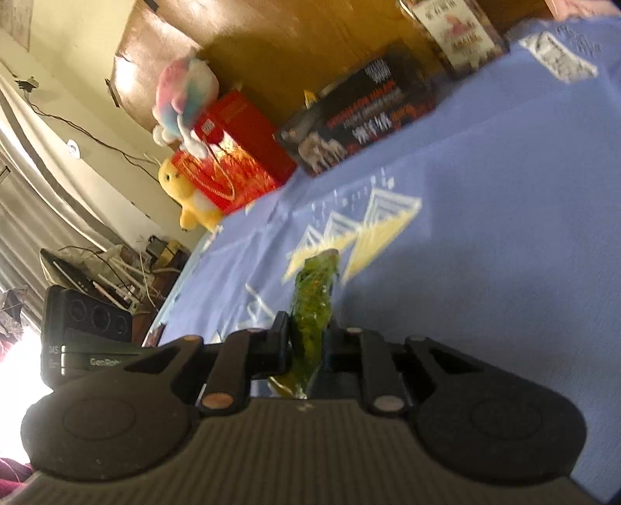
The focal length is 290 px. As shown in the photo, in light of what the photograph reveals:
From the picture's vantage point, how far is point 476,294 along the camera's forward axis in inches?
4.28

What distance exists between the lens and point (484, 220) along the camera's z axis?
12.7 centimetres

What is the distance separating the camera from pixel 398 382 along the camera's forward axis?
6.4 cm

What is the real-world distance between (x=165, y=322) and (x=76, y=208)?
81.6 centimetres

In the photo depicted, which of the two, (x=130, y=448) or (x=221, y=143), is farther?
(x=221, y=143)

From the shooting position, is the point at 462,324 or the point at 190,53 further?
the point at 190,53

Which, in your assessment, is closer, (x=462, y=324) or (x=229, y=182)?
(x=462, y=324)

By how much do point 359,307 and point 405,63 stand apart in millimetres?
244

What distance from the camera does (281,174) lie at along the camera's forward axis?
50.9 cm

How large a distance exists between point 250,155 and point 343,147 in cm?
19.9

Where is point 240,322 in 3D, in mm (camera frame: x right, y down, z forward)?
(-58, 68, 261)

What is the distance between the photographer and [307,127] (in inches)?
13.17

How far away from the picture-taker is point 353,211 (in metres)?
0.239

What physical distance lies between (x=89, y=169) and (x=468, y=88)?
967mm

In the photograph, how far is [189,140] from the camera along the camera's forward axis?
17.51 inches

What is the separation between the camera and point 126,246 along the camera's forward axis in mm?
957

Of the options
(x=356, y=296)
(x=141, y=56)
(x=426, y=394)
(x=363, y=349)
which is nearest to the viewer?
(x=426, y=394)

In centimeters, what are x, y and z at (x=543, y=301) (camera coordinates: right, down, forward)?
(9.1, 2.0, 8.1)

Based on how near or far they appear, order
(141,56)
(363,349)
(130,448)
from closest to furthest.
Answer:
(130,448), (363,349), (141,56)

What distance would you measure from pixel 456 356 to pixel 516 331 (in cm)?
3.8

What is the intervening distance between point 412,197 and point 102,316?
0.252 metres

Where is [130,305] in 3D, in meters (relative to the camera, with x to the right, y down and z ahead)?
(-0.534, 0.176, 0.778)

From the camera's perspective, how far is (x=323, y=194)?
0.313 metres
